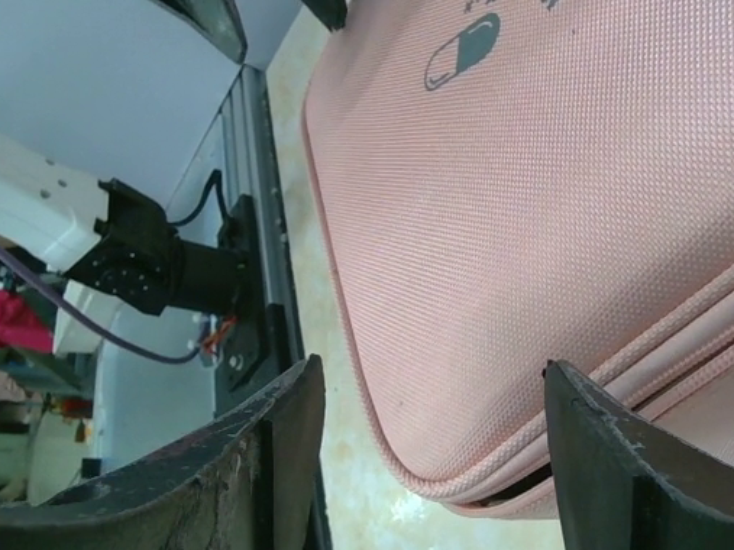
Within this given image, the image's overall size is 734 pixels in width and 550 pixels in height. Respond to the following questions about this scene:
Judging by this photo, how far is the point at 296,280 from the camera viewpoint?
1.752ft

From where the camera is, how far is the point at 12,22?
70.8 centimetres

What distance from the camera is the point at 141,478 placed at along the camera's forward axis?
3.24 inches

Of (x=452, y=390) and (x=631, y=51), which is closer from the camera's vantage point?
(x=631, y=51)

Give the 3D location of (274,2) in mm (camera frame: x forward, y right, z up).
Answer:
(728, -101, 307)

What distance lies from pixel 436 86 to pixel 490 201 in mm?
60

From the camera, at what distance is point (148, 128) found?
2.734ft

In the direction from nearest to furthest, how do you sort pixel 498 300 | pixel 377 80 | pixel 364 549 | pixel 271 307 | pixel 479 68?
pixel 498 300 → pixel 479 68 → pixel 377 80 → pixel 364 549 → pixel 271 307

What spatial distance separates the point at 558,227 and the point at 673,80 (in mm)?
44

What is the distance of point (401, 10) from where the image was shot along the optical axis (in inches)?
10.06

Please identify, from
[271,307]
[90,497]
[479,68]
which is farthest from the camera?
[271,307]

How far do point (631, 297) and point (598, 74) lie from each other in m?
0.061

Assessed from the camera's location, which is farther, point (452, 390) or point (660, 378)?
point (452, 390)

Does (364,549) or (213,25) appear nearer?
(213,25)

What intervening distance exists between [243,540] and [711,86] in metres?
0.128

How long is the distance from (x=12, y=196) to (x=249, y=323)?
0.200m

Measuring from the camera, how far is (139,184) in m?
0.898

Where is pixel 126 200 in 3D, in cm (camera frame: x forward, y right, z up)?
(54.1, -19.3, 6.0)

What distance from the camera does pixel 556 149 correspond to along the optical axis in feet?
0.538

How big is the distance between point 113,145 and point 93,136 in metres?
0.025

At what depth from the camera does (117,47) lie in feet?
2.449

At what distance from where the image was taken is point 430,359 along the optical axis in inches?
7.54

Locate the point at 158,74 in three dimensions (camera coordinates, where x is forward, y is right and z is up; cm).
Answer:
(77.8, -24.2, 23.6)
